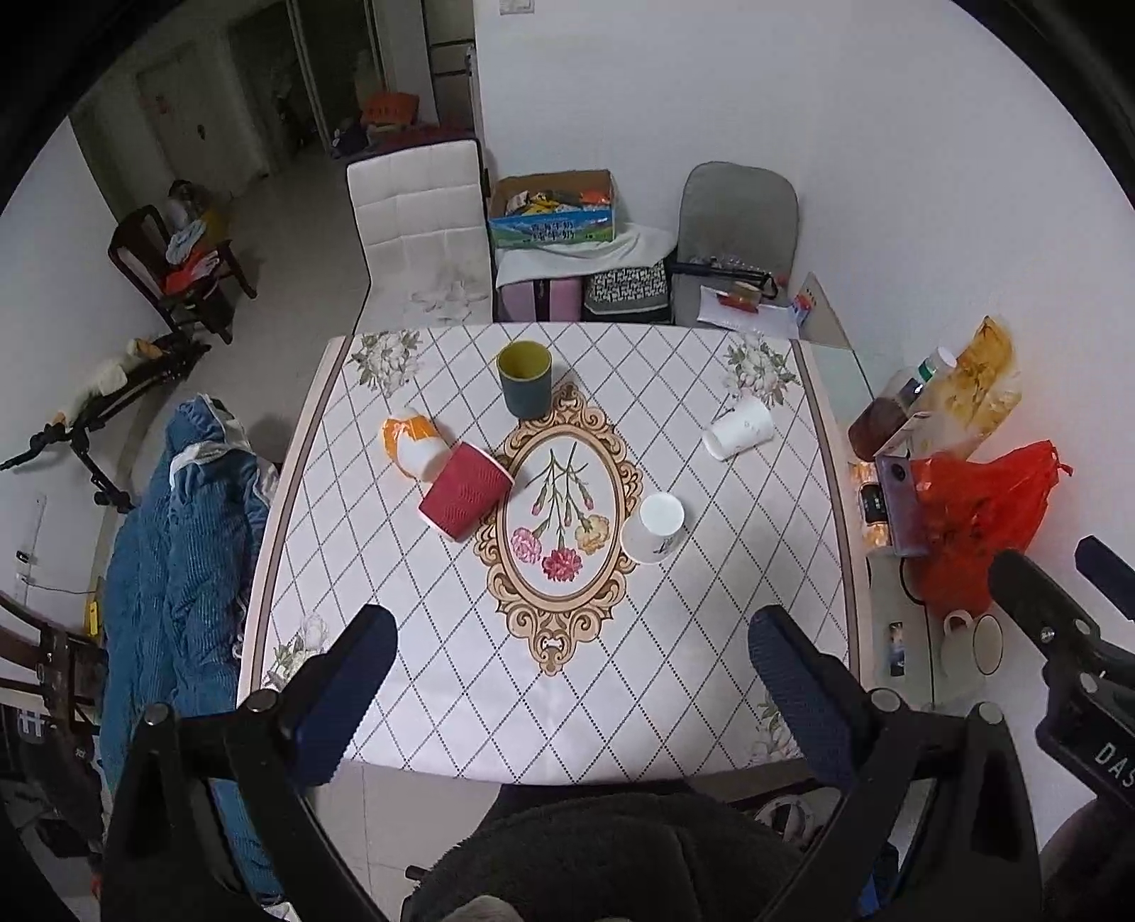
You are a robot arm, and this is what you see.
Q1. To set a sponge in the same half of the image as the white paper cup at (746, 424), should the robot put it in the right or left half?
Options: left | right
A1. right

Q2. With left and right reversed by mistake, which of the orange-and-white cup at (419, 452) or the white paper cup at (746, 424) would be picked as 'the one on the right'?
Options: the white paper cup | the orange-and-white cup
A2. the orange-and-white cup

